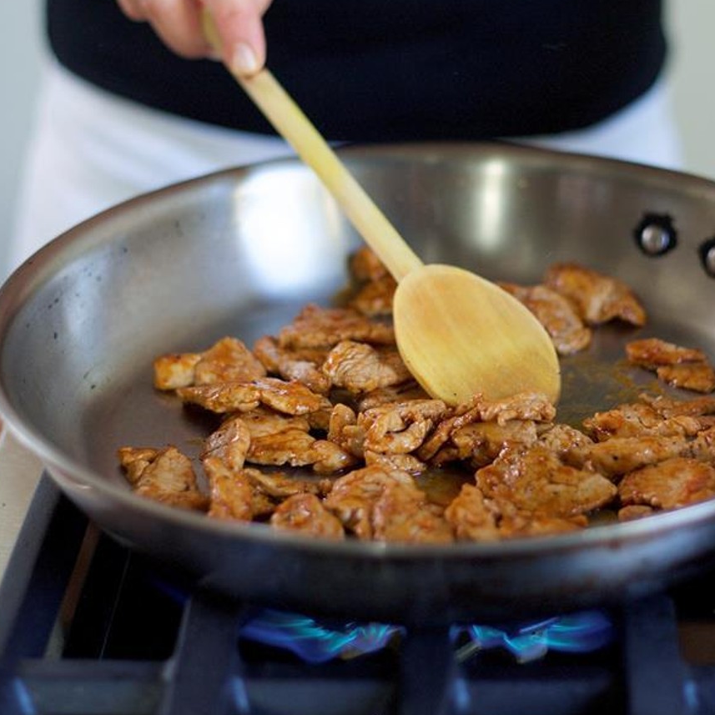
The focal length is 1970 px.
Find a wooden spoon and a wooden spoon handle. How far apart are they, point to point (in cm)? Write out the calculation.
Wooden spoon: at (430, 295), depth ~ 70.0 cm
Wooden spoon handle: at (326, 168), depth ~ 71.0 cm
Offset in the image plane ~ 5.9 cm
Depth offset = 71.0 - 70.0 = 1.0 cm
Distance = sqrt(offset in the image plane**2 + depth offset**2) = sqrt(5.9**2 + 1.0**2) = 6.0 cm
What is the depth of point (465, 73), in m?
0.825
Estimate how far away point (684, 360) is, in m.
0.700
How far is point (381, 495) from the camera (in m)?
0.602
